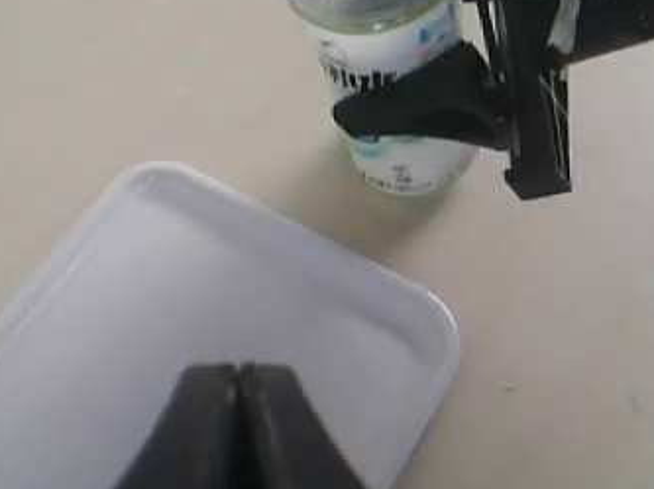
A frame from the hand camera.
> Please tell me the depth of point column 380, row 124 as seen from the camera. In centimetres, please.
39 cm.
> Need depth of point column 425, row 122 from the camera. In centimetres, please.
39 cm.
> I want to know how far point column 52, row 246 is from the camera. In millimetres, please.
481 mm.
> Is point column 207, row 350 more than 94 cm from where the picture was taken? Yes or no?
No.
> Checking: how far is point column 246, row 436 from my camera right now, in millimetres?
99 mm.
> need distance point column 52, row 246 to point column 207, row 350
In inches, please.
4 in.
